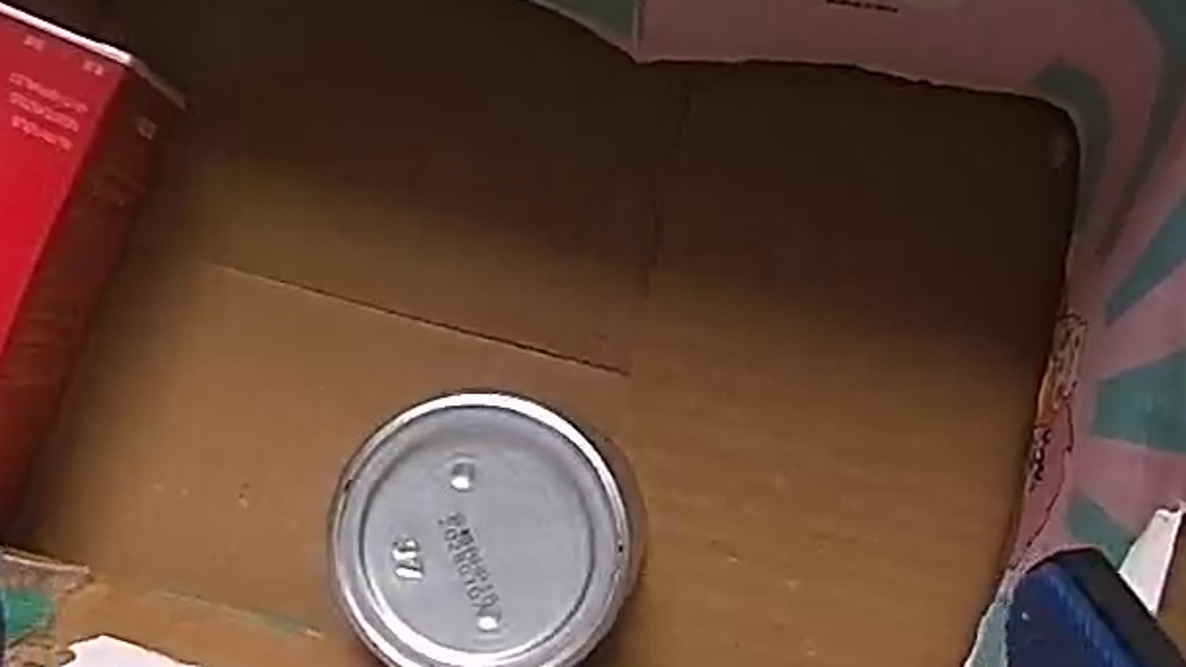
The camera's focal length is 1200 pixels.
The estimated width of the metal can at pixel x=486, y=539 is 0.053 metres.
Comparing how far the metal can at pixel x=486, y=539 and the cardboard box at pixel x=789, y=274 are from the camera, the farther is the cardboard box.
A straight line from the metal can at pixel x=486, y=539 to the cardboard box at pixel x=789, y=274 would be 0.082 metres long.
